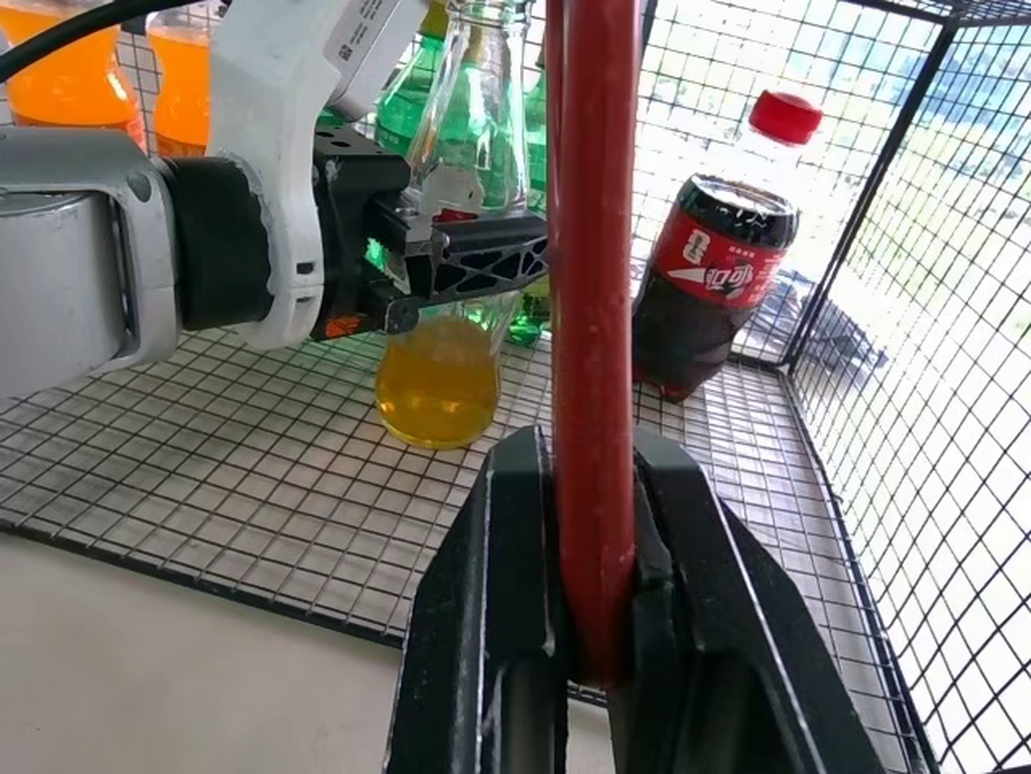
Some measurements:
Prompt: Give me the range from the camera to the red handle. Use inches. A rough figure will do. Number only.
Response: 2

Prompt: Can you estimate how wide the bottle @ (732, 224) actually is (inches)? A rough figure will do. Number only.
Response: 2

Prompt: how long the bottle @ (732, 224) is (inches)? A rough figure will do. Number only.
Response: 6

